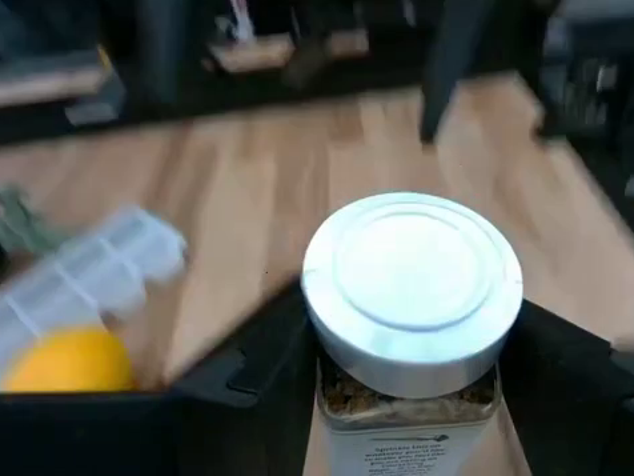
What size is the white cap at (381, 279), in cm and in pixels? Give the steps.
Physical span ≈ 4.3 cm
Endpoints: (310, 246), (504, 337)
Span in the image = √((504 − 310)² + (337 − 246)²) = 214 px
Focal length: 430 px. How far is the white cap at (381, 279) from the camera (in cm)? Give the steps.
Depth = focal length × physical span ÷ span in the image = 430 × 4.3 ÷ 214 = 8.6 cm
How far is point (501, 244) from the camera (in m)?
0.093
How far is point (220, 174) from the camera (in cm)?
37.0
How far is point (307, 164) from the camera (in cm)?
36.3
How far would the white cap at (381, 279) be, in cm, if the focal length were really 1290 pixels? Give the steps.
Depth = focal length × physical span ÷ span in the image = 1290 × 4.3 ÷ 214 = 25.9 cm
